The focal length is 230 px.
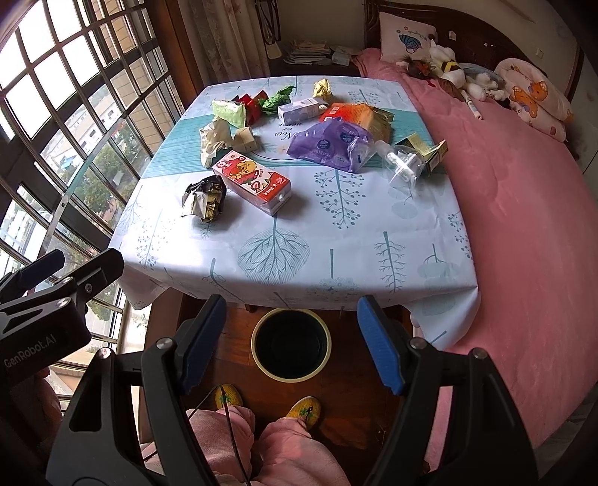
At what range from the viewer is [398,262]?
0.308 meters

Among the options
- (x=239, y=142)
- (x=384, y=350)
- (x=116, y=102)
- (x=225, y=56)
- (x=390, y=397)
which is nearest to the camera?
(x=384, y=350)

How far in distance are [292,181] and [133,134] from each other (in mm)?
756

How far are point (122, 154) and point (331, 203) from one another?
790 millimetres

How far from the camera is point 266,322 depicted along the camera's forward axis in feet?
2.354

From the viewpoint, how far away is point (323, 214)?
35.9cm

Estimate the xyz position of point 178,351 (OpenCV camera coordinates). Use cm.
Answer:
(-4.3, 4.3, 7.2)

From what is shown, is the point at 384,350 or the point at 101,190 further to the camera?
the point at 101,190

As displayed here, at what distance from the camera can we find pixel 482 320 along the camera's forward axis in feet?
1.151

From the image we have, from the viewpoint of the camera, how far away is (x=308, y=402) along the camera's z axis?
28.48 inches

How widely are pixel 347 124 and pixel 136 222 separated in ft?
1.485

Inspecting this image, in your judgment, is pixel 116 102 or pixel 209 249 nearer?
pixel 209 249

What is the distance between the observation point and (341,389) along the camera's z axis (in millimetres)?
760

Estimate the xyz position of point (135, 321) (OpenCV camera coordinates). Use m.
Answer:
(-0.557, 0.295, 0.644)

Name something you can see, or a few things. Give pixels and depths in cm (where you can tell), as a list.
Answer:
- pink bed (523,224)
- purple plastic bag (329,142): 39.3 cm
- red cartoon carton (252,181): 35.5 cm
- crumpled dark foil wrapper (205,198): 35.1 cm
- tree-print cloth (336,243): 33.3 cm

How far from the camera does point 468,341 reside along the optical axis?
13.40 inches

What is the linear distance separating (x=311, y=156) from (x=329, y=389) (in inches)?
32.92

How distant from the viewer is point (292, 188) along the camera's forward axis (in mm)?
390
